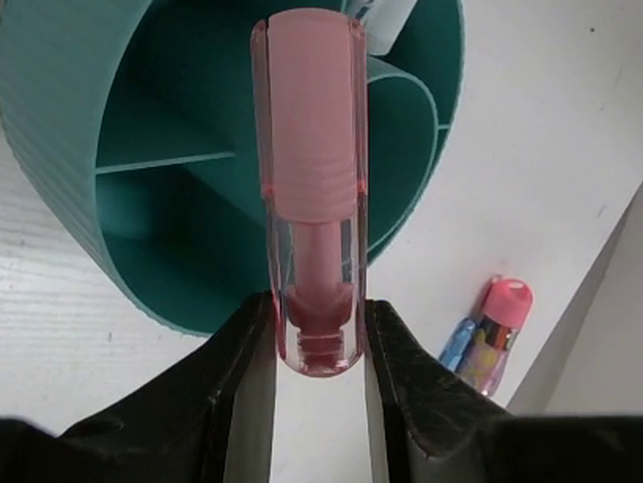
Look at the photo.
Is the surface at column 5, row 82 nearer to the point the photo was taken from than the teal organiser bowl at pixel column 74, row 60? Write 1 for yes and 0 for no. 0
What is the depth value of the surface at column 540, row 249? ~0.649m
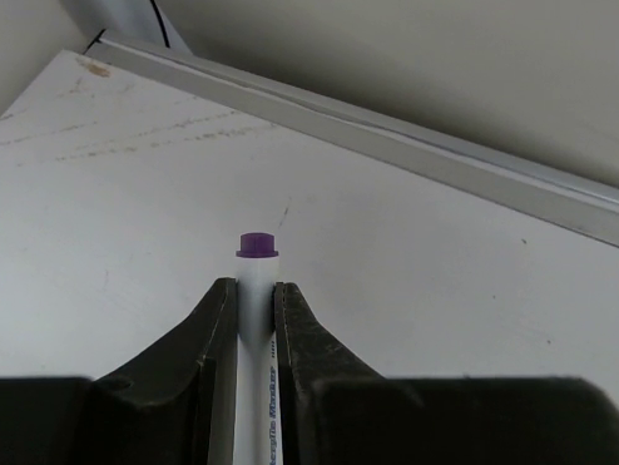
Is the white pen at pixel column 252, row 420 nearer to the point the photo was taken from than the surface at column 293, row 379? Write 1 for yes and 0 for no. 0
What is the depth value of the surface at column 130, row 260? ~0.342m
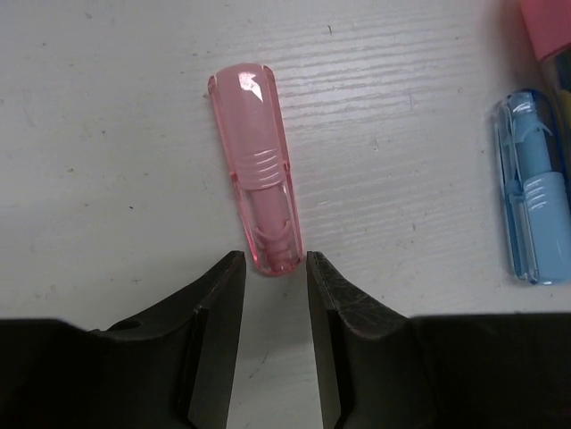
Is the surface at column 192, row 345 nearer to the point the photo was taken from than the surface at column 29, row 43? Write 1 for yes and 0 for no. 1
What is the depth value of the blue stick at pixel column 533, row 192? ~0.145m
